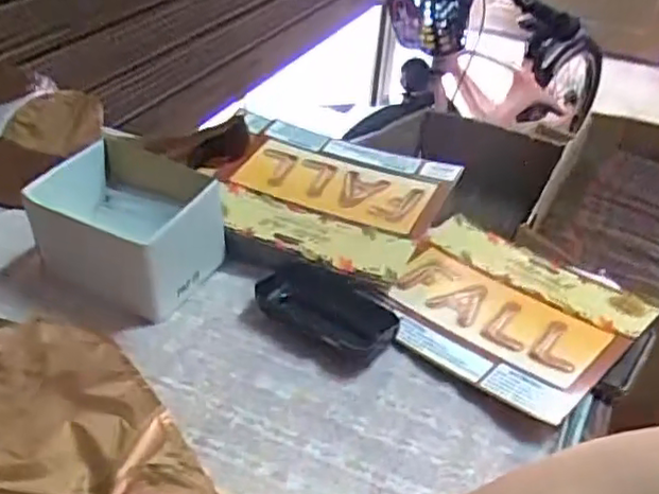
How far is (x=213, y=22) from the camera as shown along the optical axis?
4.372ft

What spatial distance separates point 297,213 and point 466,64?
3.695ft

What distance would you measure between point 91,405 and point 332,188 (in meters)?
0.27

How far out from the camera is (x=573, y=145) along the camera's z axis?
1.28 metres

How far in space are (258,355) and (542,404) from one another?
0.657ft

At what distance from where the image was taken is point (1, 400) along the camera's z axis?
45.3 centimetres

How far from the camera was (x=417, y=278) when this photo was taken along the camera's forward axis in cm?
56.1

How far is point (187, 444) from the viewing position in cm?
43.4

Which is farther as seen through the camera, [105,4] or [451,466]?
[105,4]

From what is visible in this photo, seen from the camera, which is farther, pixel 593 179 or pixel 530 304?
pixel 593 179

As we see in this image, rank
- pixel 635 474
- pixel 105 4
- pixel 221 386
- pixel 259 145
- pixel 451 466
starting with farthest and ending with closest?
pixel 105 4 → pixel 259 145 → pixel 221 386 → pixel 451 466 → pixel 635 474

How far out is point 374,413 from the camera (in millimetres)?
462

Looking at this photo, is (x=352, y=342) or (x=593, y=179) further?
(x=593, y=179)

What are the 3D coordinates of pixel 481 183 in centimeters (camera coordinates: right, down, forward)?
(29.5, -12.0, 134.5)

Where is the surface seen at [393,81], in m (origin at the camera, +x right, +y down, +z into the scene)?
(0.246, -0.628, 2.682)

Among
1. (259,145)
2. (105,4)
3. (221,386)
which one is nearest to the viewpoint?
(221,386)

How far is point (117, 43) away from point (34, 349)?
868 mm

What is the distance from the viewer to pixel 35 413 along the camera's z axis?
17.51 inches

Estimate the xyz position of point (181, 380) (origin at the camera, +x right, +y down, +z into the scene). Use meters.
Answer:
(-0.102, 0.093, 0.478)

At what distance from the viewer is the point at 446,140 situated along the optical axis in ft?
4.30

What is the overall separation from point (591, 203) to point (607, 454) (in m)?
0.86

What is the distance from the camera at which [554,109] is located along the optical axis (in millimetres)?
2074

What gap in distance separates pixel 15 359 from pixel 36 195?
119mm
